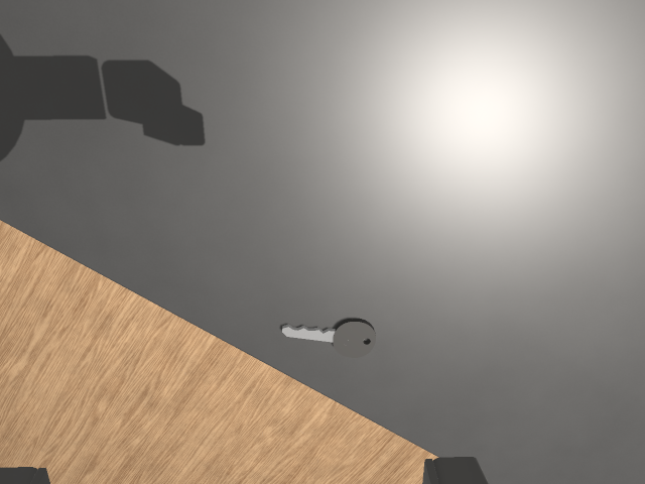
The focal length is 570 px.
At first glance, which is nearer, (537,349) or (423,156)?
(423,156)

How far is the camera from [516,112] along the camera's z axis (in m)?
0.26

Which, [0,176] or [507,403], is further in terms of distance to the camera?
[507,403]

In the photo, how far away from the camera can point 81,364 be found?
134.6cm

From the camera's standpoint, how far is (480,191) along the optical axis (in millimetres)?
275

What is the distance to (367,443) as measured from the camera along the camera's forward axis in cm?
147.8

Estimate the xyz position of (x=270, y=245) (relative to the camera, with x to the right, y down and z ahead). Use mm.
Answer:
(-26, 2, 283)

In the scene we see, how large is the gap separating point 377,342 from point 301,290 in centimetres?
5.2

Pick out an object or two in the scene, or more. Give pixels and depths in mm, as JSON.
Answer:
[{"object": "key", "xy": [340, 336], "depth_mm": 302}]

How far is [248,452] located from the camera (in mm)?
1476

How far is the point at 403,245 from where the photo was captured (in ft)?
0.94

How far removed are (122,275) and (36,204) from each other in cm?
5.2

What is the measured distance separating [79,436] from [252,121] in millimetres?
1422

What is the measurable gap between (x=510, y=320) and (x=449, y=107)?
122mm

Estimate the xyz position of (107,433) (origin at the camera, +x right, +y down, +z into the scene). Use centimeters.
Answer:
(-54.5, 48.4, 143.3)

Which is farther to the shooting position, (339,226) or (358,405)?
(358,405)

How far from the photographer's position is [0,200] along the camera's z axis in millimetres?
268

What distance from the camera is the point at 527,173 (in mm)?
273
